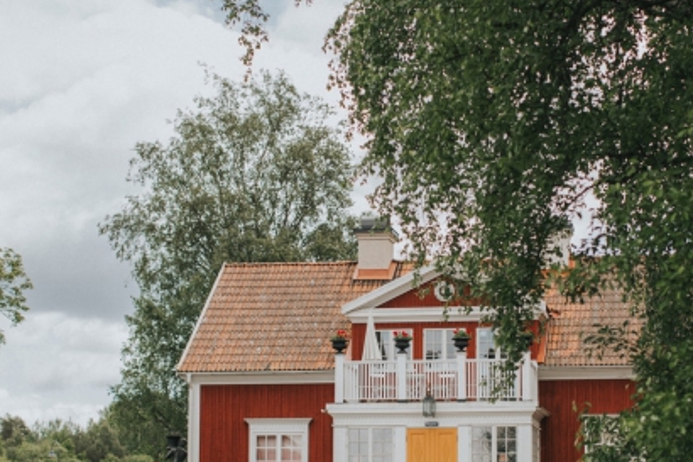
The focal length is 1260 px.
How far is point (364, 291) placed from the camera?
2929 cm

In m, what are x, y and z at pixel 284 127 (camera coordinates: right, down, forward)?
(-1.79, -3.02, 37.42)

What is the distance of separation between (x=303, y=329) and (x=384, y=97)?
17461mm

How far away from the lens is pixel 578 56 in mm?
10096

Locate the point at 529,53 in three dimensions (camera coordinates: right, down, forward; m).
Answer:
(1.35, -1.30, 9.22)

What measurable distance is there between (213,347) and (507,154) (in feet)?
63.2

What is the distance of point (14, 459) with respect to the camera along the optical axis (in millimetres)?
79317

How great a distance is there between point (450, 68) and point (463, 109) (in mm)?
331

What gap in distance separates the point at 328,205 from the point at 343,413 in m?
12.0

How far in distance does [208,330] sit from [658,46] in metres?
19.7

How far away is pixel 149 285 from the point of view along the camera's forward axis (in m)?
36.4

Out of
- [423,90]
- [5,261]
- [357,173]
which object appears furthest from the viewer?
[5,261]

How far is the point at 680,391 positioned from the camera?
794cm

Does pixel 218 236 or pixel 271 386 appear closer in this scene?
pixel 271 386

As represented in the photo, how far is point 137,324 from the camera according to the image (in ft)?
118

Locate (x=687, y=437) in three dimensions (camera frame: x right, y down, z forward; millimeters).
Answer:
(2049, 1241, 7425)

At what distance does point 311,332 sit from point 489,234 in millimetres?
18283

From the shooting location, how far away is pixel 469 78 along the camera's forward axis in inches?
357

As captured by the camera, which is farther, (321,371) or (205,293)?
(205,293)

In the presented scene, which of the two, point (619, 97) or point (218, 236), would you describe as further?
point (218, 236)

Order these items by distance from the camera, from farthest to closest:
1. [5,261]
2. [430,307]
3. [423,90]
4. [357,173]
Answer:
[5,261] > [430,307] > [357,173] > [423,90]

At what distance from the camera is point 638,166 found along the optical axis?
9601 millimetres

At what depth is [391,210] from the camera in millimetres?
11870
